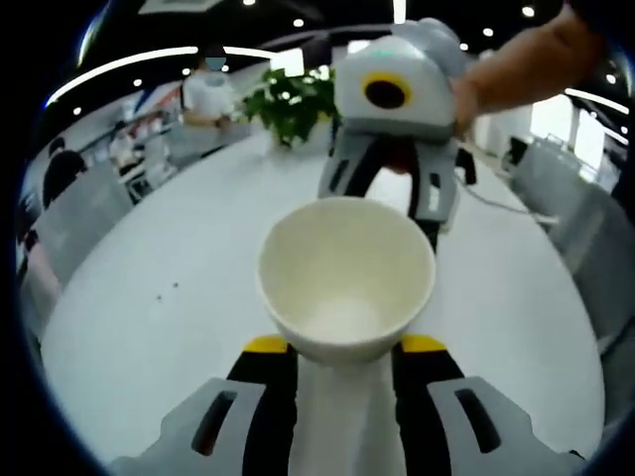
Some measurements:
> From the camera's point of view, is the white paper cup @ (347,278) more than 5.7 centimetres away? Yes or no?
Yes
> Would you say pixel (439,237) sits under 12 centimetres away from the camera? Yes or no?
No
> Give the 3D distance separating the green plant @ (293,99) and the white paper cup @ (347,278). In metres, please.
Approximately 0.532 metres.
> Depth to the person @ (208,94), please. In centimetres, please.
Roughly 85.1 centimetres from the viewpoint.
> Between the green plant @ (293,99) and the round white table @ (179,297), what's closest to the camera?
The round white table is nearer the lens.
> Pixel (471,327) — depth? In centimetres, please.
Maybe 16.5 centimetres.
